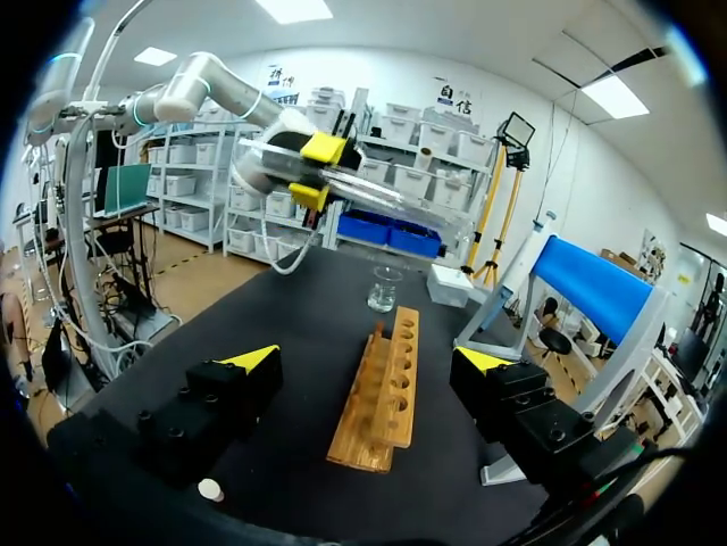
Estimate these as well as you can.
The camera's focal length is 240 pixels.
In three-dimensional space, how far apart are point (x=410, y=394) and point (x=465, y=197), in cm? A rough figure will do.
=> about 183 cm
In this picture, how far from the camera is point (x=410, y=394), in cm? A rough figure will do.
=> about 21 cm
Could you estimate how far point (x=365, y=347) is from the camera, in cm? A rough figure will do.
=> about 40 cm
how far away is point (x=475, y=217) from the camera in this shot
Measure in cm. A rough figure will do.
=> about 179 cm
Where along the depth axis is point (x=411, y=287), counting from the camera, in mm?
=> about 687 mm
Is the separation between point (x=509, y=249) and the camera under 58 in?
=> no
